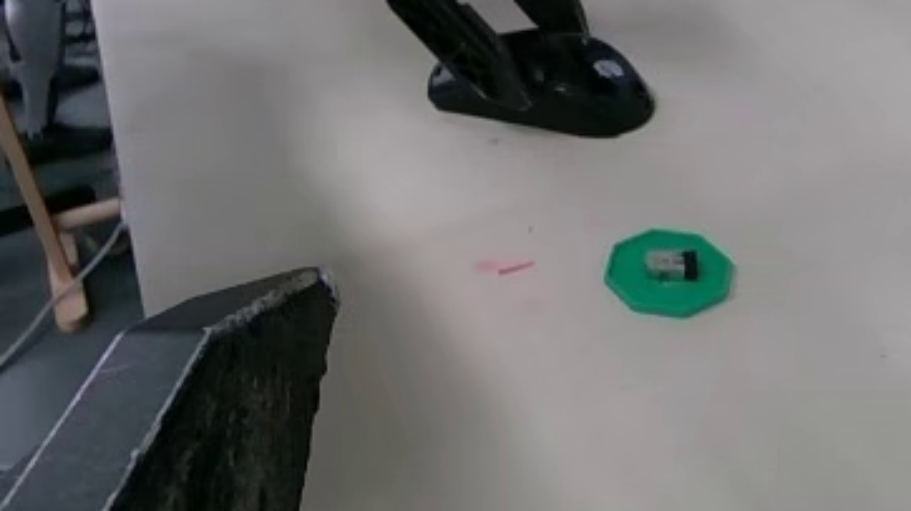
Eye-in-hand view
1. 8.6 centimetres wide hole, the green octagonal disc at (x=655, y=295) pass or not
Yes.
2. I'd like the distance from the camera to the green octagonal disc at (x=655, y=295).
~359 millimetres.
